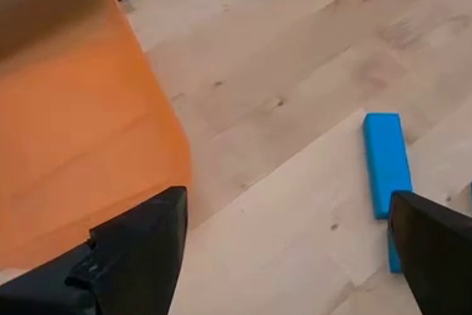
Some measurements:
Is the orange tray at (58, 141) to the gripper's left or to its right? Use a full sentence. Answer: For alignment with the orange tray, the direction of travel is left.
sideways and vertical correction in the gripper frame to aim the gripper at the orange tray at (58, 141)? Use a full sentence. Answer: The sideways and vertical offset from the gripper's axis to the orange tray at (58, 141) is 15.2 cm left and 4.4 cm down.
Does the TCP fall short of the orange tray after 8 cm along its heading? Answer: Yep
